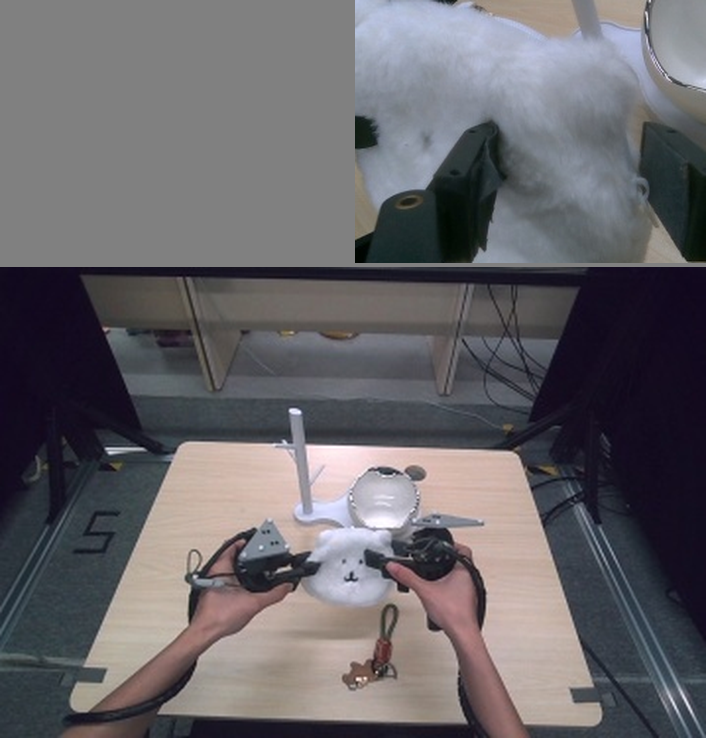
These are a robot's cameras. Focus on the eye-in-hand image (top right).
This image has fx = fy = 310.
How far does the plush pouch at pixel (525, 96) lie from the point of view of this shot? No need to be exact. 104 mm
How far does the spot at pixel (575, 214) lie from the point of view of this shot? No need to be exact. 104 mm
How far does the spot at pixel (497, 252) lie from the point of view of this shot? No need to be exact. 121 mm
How far does the spot at pixel (617, 231) lie from the point of view of this shot? No need to be exact. 103 mm
How far does the spot at pixel (657, 176) lie from the point of view of this shot? No need to be exact. 86 mm
How far does the spot at pixel (448, 238) lie from the point of view of this shot? No need to be exact. 70 mm
Compute the depth of the spot at pixel (367, 61) in camera coordinates. No need to be exact. 116 mm
So how far is the plush pouch at pixel (525, 96) from the spot at pixel (657, 176)? No need to be exact. 48 mm
